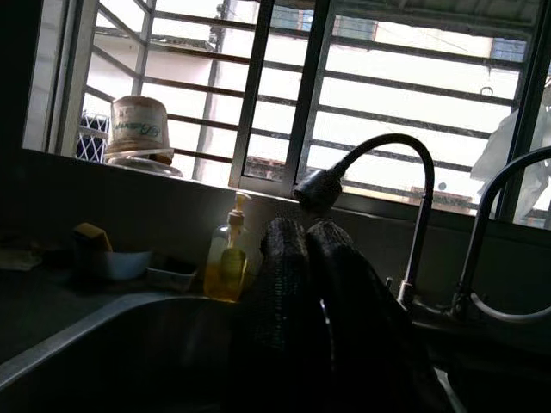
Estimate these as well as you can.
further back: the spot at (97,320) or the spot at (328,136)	The spot at (328,136).
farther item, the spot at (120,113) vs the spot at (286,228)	The spot at (120,113).
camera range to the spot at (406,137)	48.0 centimeters.
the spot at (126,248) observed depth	66.5 centimeters.
